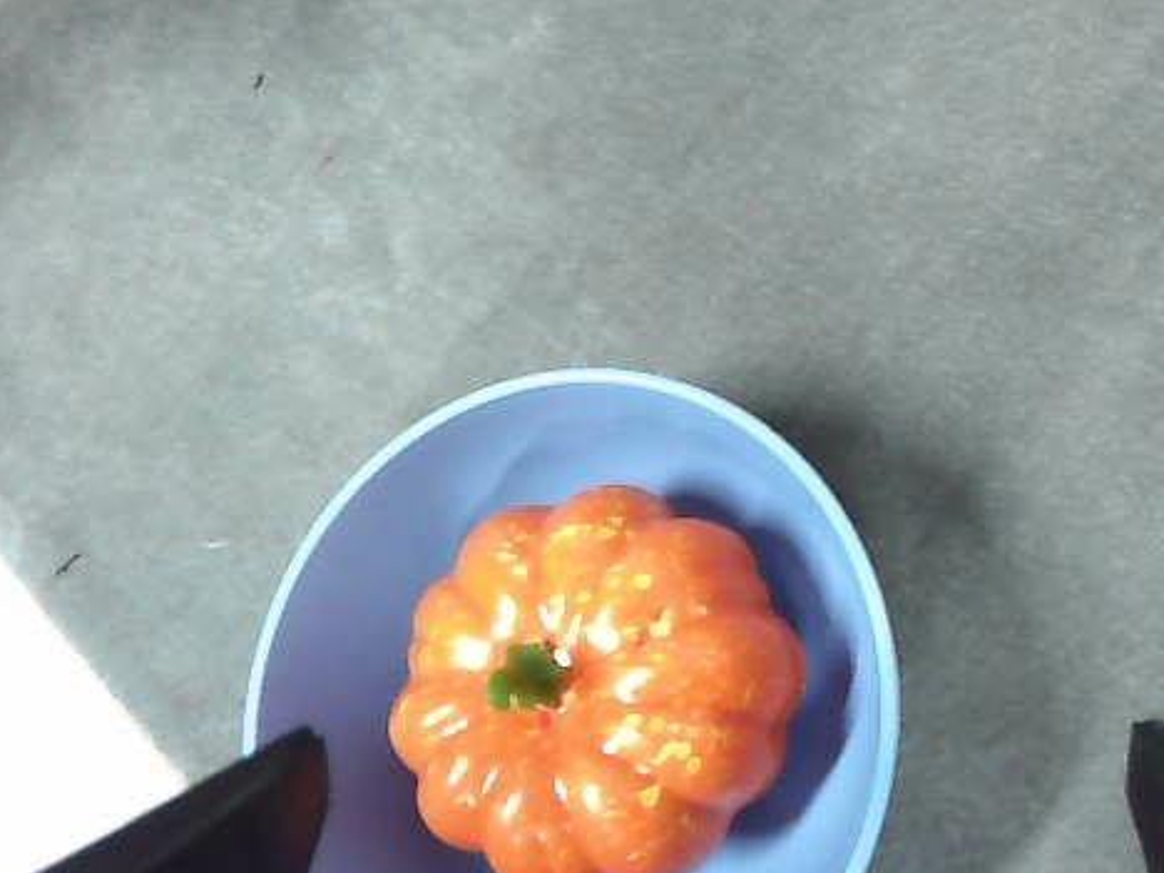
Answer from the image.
The true width of the orange pumpkin is 8 cm.
